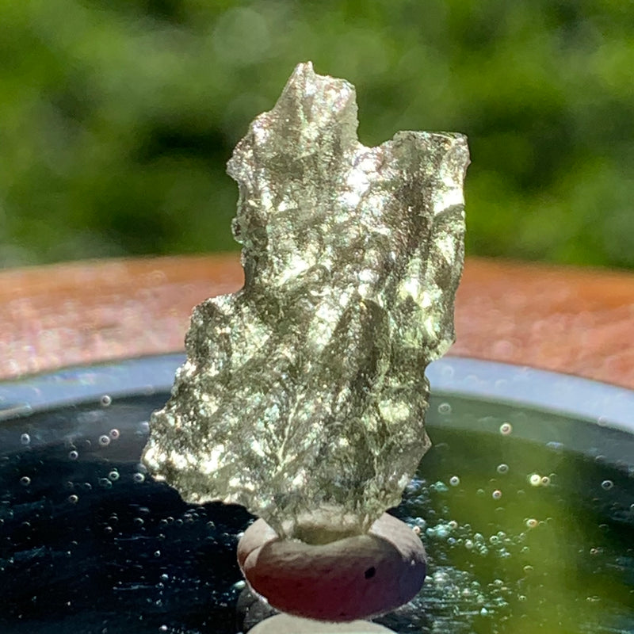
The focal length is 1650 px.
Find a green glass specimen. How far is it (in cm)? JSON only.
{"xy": [322, 320], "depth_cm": 7.4}
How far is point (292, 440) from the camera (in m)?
0.07
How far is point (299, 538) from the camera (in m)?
0.07
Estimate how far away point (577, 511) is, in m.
0.09
